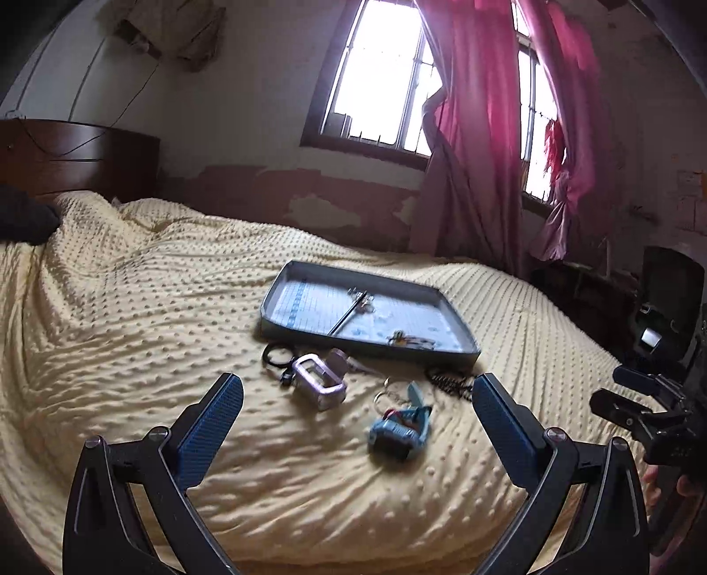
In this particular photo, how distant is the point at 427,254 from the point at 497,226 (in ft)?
1.29

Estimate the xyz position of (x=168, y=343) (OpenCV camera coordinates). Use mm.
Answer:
(-221, 54, 263)

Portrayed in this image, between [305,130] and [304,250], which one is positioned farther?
[305,130]

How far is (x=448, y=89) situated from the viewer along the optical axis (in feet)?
3.50

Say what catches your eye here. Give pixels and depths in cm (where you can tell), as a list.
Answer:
- shallow grey rectangular tray (283, 283): 51.3 cm
- pale lilac watch (316, 383): 26.4 cm
- light blue wristwatch (398, 427): 24.1 cm
- black ring-shaped band (276, 354)
- pale yellow dotted bedspread (133, 319): 26.7 cm
- metal clasp (367, 300): 53.3 cm

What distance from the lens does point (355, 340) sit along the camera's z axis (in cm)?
36.4

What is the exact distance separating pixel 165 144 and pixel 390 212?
136.9 centimetres

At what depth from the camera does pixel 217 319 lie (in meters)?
0.35

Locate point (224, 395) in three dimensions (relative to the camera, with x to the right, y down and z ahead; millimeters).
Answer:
(-49, 36, 89)

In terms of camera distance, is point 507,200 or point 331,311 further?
point 507,200

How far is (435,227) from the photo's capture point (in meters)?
1.23

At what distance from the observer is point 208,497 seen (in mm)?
149

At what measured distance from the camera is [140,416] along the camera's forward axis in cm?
17.0

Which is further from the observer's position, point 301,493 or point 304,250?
point 304,250

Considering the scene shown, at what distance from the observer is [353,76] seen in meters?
1.14

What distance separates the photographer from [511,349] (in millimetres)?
461

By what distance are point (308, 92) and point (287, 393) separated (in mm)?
1405

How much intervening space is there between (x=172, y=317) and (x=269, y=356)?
150 mm
